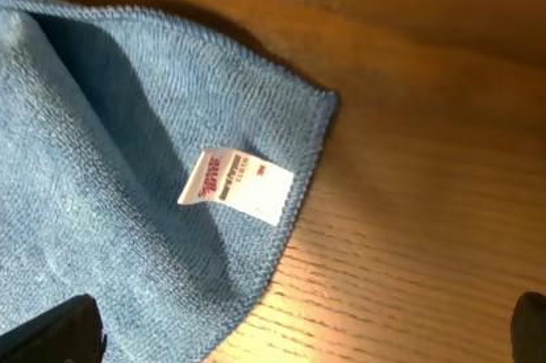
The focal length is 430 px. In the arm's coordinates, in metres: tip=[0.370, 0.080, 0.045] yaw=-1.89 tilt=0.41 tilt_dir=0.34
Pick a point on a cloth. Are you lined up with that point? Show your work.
Cloth: at (59, 101)
Where the gripper would land: (341, 257)
Error right in the image ≈ -0.084 m
Error up in the image ≈ 0.052 m
Image right, in the arm's axes = (cos(yaw), sin(yaw)) = (cos(-1.89), sin(-1.89)) = (-0.314, -0.949)
Image up, in the arm's axes = (-sin(yaw), cos(yaw)) = (0.949, -0.314)
Move = error right × image right + error up × image up = -0.084 × (-0.314, -0.949) + 0.052 × (0.949, -0.314) = (0.076, 0.063) m
Target = tip + move = (0.370, 0.080) + (0.076, 0.063) = (0.446, 0.143) m
Distance to move = √(0.076² + 0.063²) = 0.099 m
Lined up (within 0.02 m)? 0.099 ≥ 0.02, so no
